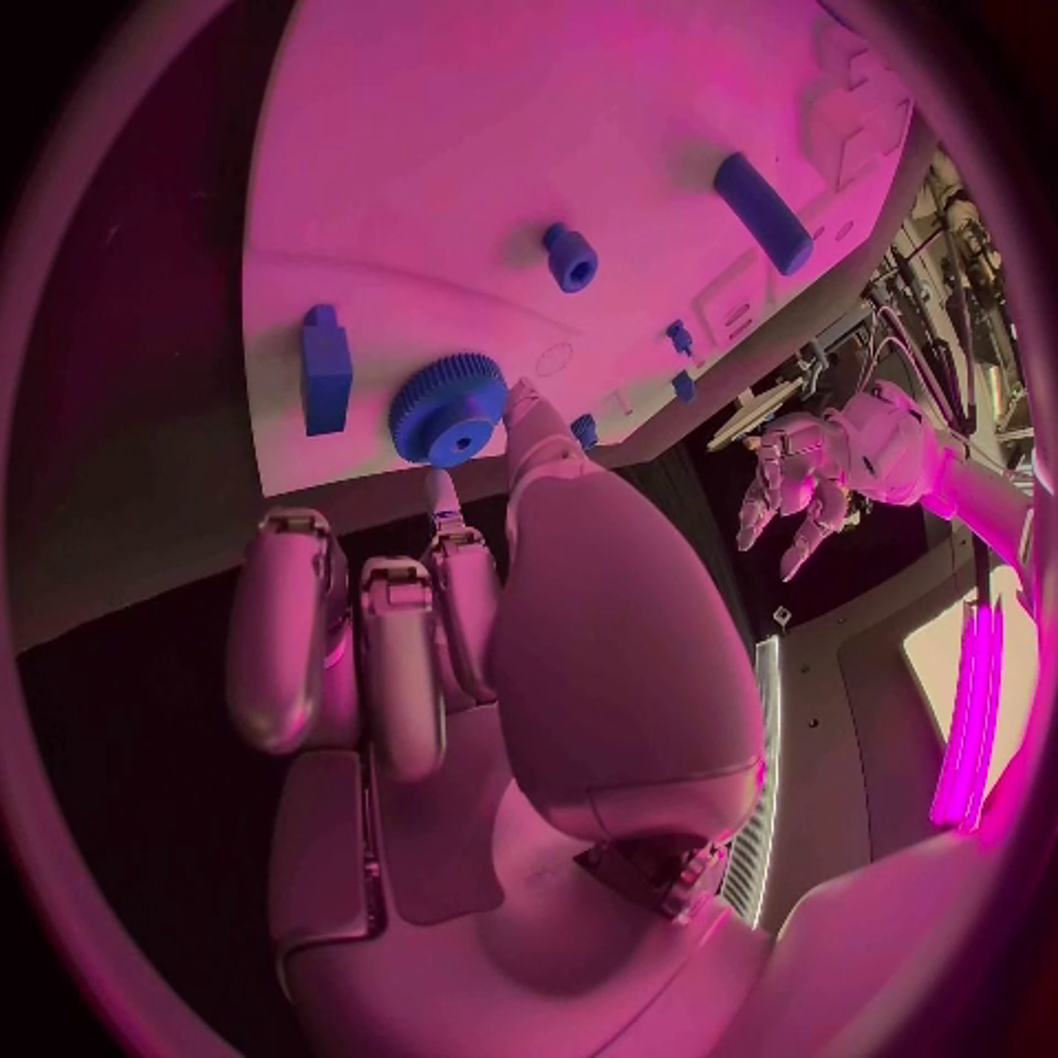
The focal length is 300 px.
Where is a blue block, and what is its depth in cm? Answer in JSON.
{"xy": [327, 369], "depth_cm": 6.0}
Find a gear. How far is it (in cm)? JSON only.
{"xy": [448, 408], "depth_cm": 11.9}
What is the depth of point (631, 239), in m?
0.094
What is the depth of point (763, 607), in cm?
232.7
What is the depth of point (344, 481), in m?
0.153
